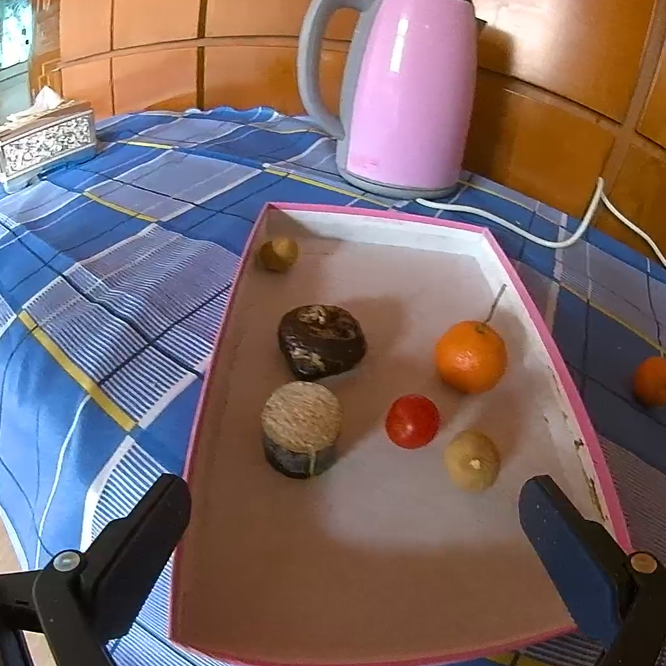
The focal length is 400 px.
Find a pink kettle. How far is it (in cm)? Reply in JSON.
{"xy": [408, 76], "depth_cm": 30.8}
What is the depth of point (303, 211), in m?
0.300
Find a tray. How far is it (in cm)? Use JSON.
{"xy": [369, 563], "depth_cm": 15.0}
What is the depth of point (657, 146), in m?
0.352
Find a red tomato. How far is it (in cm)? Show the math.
Location: (412, 421)
Edges: (385, 421), (439, 421)
Apparent size = 439 - 385 = 54 px
Real size ~ 2.5 cm
Distance = focal length * real size / apparent size = 400 * 2.5 / 54 = 18.5 cm
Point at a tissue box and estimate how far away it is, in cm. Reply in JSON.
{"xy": [59, 142], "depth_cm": 39.8}
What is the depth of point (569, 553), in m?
0.073
